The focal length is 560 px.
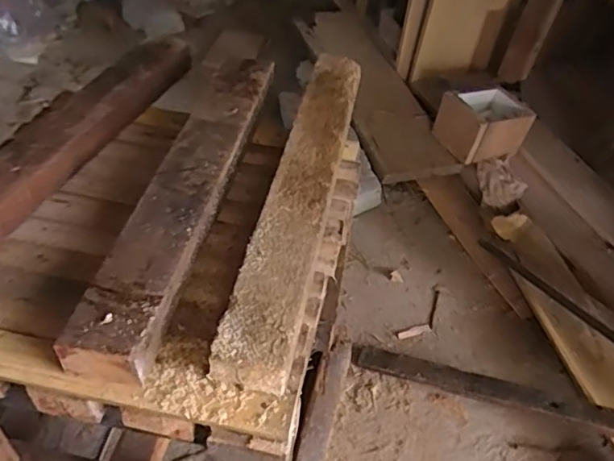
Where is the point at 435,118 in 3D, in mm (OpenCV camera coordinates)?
(285, -249, 1247)

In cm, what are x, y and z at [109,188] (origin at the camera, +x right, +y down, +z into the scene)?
(-20.5, -4.4, 58.4)

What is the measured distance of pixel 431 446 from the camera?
2.678 ft

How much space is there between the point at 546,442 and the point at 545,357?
0.15 meters

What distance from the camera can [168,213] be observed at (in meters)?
0.49

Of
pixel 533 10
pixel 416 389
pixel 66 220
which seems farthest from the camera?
pixel 533 10

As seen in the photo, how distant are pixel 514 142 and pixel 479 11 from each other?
1.258 ft

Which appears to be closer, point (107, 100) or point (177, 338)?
point (177, 338)

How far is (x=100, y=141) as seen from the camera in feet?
1.95

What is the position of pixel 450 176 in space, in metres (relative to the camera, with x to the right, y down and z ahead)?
(0.307, -0.116, 1.203)

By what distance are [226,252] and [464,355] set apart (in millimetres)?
566

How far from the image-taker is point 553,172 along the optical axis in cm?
119.5

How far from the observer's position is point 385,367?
884 millimetres

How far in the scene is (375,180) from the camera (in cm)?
114.9

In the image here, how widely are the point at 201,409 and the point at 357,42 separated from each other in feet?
4.21

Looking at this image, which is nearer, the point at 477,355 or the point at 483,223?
the point at 477,355

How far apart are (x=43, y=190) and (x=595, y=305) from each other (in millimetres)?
818

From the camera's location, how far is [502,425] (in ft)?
2.77

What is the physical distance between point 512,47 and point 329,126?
942 millimetres

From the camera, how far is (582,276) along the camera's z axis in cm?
102.4

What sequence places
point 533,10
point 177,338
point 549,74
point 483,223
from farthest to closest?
1. point 549,74
2. point 533,10
3. point 483,223
4. point 177,338

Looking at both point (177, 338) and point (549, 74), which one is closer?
point (177, 338)

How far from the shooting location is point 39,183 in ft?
1.71
